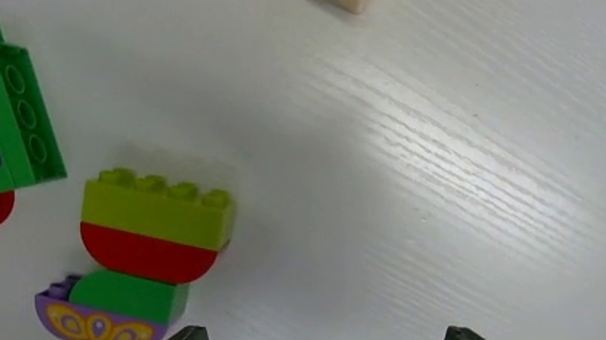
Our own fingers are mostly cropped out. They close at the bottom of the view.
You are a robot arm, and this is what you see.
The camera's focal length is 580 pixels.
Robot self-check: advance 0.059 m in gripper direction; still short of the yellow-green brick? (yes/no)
yes
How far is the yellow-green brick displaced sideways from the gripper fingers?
left 0.08 m
